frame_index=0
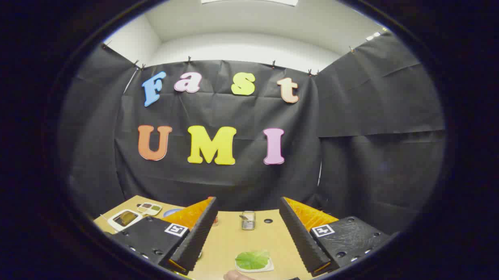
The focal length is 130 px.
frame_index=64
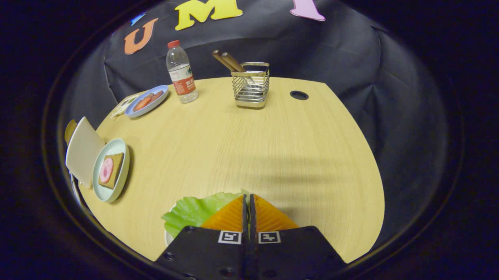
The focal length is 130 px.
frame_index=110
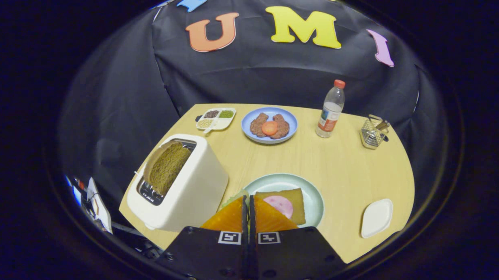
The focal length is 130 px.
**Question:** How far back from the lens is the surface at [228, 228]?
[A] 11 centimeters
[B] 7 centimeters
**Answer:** B

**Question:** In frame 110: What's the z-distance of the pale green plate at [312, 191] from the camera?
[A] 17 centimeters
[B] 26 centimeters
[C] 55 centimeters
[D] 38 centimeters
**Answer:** B

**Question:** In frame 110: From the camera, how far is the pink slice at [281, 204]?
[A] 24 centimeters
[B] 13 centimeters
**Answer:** A

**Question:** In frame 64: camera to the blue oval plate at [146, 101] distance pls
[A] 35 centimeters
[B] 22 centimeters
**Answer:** A

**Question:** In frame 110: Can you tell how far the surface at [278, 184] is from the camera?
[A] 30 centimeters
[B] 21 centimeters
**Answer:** A

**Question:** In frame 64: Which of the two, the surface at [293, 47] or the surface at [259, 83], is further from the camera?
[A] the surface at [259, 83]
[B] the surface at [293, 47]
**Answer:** B

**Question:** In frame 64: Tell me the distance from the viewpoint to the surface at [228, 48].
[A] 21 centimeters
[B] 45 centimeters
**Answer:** B

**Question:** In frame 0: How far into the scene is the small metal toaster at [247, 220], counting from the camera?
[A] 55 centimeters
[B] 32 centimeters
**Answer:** A

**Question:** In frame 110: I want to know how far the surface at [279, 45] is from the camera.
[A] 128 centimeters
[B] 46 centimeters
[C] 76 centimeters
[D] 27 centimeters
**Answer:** B

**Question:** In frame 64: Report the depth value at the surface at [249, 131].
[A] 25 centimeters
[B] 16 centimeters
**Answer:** A

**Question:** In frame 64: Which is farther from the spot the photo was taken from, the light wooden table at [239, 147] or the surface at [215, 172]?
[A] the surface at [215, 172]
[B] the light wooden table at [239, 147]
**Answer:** B

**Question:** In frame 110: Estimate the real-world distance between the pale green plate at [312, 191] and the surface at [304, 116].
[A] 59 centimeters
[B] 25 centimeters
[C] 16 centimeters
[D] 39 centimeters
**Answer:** D

